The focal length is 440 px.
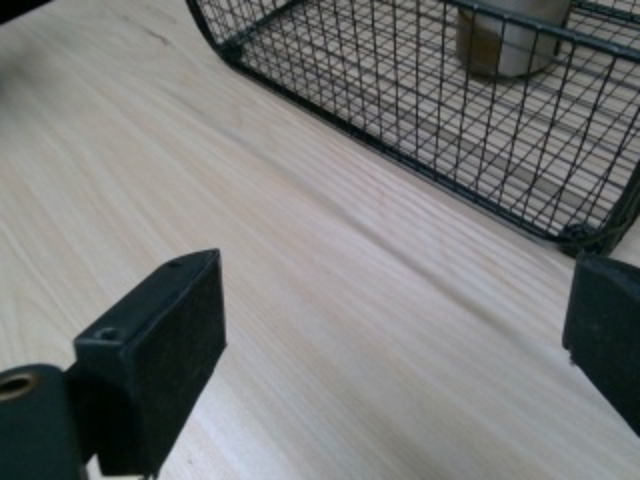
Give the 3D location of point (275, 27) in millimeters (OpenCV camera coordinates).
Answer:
(-38, -181, 371)

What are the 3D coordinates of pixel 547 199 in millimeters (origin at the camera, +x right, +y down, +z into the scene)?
(120, -22, 221)

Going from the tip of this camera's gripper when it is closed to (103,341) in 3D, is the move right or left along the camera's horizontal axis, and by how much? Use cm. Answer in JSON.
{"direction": "left", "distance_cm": 4.8}

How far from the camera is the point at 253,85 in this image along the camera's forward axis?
1.085ft

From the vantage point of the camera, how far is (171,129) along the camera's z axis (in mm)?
318

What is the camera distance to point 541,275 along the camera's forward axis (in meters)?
0.199

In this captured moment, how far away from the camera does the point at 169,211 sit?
0.889 ft

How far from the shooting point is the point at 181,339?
7.8 centimetres

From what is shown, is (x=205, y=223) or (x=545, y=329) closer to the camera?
(x=545, y=329)

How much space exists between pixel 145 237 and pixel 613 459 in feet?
0.828

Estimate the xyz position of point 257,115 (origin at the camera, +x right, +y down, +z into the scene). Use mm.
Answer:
(-44, -88, 309)

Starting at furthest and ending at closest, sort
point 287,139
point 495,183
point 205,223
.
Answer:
1. point 287,139
2. point 205,223
3. point 495,183

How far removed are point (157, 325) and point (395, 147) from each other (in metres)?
0.214

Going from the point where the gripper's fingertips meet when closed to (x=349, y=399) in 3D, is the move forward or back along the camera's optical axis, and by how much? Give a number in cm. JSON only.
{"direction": "forward", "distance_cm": 7.4}

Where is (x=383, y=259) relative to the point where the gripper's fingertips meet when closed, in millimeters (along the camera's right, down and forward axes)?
(16, 1, 111)

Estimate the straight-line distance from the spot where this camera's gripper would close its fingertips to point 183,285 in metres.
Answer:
0.051

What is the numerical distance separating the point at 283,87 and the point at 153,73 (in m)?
0.128

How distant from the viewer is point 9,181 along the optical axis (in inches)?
12.47

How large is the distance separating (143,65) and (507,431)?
38.0cm

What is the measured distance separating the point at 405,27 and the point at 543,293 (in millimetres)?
242

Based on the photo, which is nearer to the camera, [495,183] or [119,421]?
[119,421]

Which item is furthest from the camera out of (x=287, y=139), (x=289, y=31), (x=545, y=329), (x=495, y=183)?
(x=289, y=31)

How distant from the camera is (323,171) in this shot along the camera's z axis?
0.266m

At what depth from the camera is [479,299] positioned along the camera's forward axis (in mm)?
199

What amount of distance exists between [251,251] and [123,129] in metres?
0.164

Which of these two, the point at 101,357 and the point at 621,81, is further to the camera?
the point at 621,81

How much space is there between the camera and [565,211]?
0.213 meters
